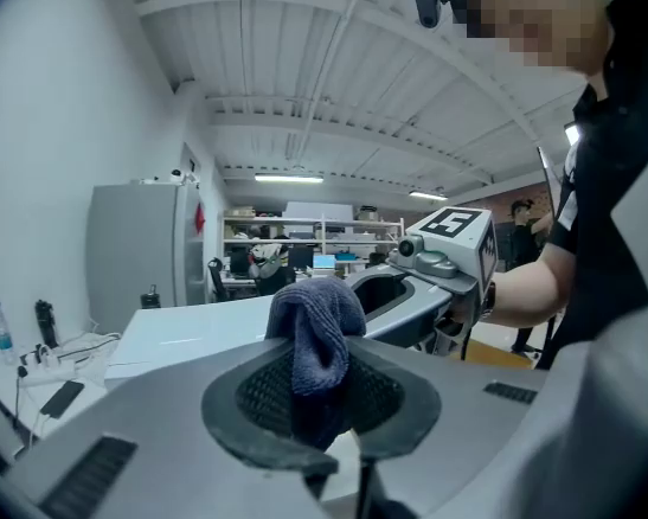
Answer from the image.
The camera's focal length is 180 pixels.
Measured from the camera, the cloth at column 315, row 320 is 0.3 feet away.
The picture puts pixel column 194, row 183 at a depth of 4.9 feet.
The picture puts pixel column 193, row 149 at a depth of 4.4 feet.
The depth of pixel column 404, row 134 is 7.3 feet.
Of pixel column 263, row 171 and pixel column 382, row 235, the one in front from the camera's view is pixel column 263, row 171.
In this image, the depth of pixel column 402, row 211 is roughly 15.1 feet.
The distance from the cloth at column 315, row 320 to pixel column 382, row 235 is 15.7 feet.
